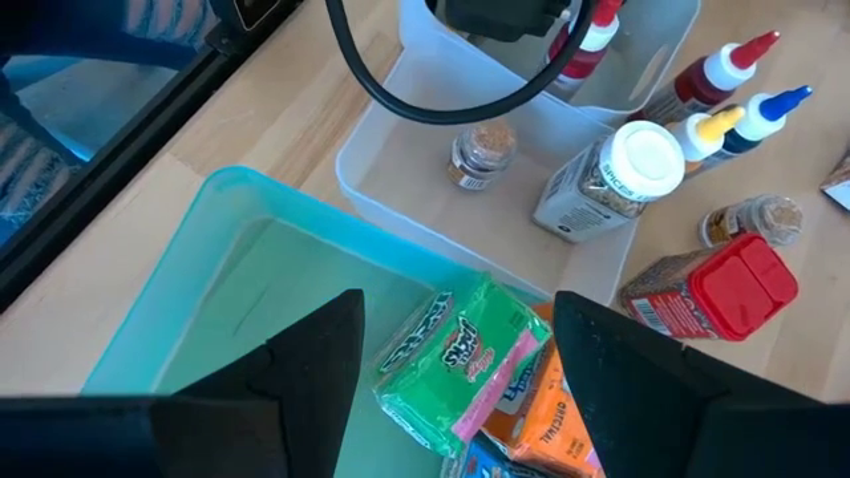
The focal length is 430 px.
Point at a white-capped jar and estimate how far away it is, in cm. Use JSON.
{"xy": [624, 173], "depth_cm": 23.1}
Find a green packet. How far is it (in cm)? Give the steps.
Location: (470, 337)
Edge pixels: (402, 425), (508, 292)
Apparent size = sqrt((508 - 402)^2 + (425 - 292)^2) = 170 px
Actual size: about 7.1 cm
Depth = focal length * actual size / apparent size = 430 * 7.1 / 170 = 18.0 cm
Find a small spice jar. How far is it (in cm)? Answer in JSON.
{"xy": [765, 214], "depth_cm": 30.5}
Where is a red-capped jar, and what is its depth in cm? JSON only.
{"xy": [707, 294], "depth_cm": 25.3}
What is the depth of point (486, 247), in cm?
32.3
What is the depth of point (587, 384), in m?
0.088
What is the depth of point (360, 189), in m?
0.319
